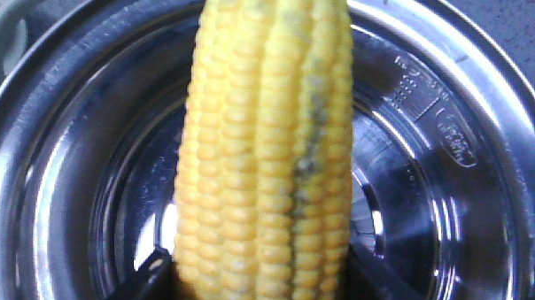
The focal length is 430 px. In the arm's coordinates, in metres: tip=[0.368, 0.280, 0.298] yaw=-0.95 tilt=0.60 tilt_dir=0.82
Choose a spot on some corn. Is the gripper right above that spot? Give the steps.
Corn: pixel (262, 185)
Spot straight below the gripper: (257, 278)
Gap right in the picture ≈ 0.005 m
Gap up in the picture ≈ 0.021 m
Picture right, in the arm's axes = (cos(yaw), sin(yaw)) = (cos(-0.95), sin(-0.95)) = (0.582, -0.813)
Picture up, in the arm's axes = (-sin(yaw), cos(yaw)) = (0.813, 0.582)
Move = gap right · picture right + gap up · picture up = 0.005 · (0.582, -0.813) + 0.021 · (0.813, 0.582) = (0.020, 0.008) m
New position = tip + move = (0.368, 0.280) + (0.020, 0.008) = (0.388, 0.288) m
Distance to move = √(0.020² + 0.008²) = 0.022 m
Lined up (within 0.02 m)? 0.022 ≥ 0.02, so no
